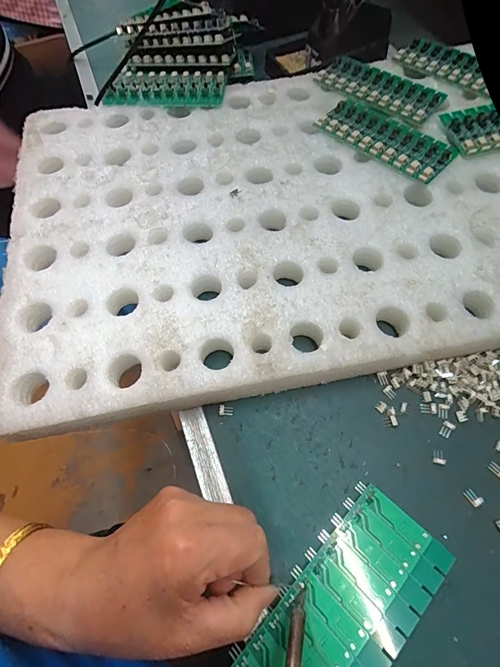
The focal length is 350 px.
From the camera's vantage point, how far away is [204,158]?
0.362m

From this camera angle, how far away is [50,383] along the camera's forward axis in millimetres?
259

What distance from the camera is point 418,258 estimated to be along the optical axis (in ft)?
0.973

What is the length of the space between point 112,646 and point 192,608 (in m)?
0.043

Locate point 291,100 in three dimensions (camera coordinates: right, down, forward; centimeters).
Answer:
(4.8, -26.9, 40.3)

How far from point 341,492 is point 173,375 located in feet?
0.486

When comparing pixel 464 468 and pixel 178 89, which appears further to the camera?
pixel 178 89

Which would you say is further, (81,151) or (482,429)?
(81,151)

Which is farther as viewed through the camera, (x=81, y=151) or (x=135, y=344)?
(x=81, y=151)

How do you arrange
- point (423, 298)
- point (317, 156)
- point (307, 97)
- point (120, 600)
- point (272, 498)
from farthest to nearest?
point (307, 97) > point (317, 156) > point (423, 298) > point (272, 498) > point (120, 600)

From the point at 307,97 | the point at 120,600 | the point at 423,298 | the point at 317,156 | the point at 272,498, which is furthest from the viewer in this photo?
the point at 307,97

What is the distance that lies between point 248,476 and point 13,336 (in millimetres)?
212

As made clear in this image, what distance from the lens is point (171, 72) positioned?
1.386 ft

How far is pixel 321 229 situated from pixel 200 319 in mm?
138

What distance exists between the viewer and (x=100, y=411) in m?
0.250

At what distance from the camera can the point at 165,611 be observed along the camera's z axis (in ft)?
0.574

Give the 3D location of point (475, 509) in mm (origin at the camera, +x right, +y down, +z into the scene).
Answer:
(156, 122, 242)

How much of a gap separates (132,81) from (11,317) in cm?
32.5

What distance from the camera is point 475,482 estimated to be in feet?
0.816

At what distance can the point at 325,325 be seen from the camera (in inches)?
10.73

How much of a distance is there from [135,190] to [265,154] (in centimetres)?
13.8

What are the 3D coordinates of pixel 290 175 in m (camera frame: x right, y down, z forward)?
(0.040, -0.157, 0.347)

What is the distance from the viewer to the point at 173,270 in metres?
0.298
